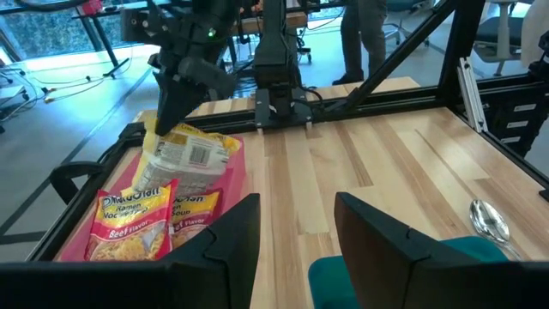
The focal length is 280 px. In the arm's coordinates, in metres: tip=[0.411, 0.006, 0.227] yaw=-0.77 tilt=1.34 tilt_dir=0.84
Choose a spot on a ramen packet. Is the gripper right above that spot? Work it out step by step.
Ramen packet: at (130, 233)
Going straight down, the gripper lands: below the image
Error right in the image ≈ -0.207 m
Error up in the image ≈ 0.142 m
Image right, in the arm's axes = (cos(yaw), sin(yaw)) = (cos(-0.77), sin(-0.77)) = (0.718, -0.696)
Image up, in the arm's axes = (-sin(yaw), cos(yaw)) = (0.696, 0.718)
Move = error right × image right + error up × image up = -0.207 × (0.718, -0.696) + 0.142 × (0.696, 0.718) = (-0.050, 0.246) m
Goal = tip + move = (0.411, 0.006) + (-0.050, 0.246) = (0.361, 0.252) m
Length of the move = √((-0.050)² + 0.246²) = 0.251 m
Lined up (within 0.02 m)? 0.251 ≥ 0.02, so no
